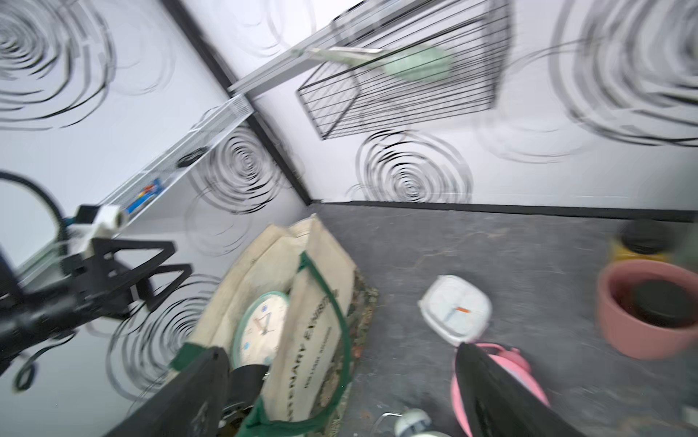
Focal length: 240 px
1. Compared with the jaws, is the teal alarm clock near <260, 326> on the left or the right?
Left.
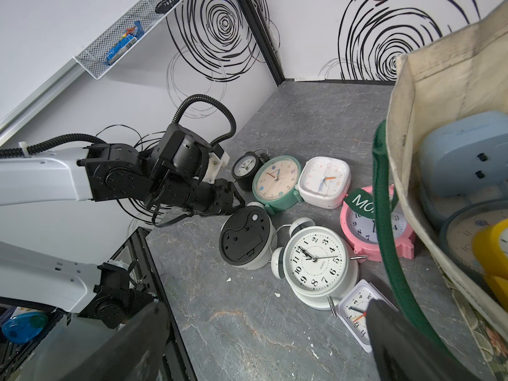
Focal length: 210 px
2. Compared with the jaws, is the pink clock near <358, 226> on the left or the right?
Right.
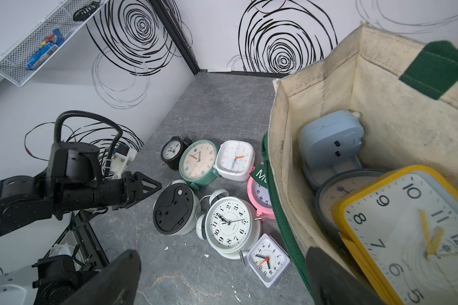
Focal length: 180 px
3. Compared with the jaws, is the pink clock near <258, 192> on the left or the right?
Right.
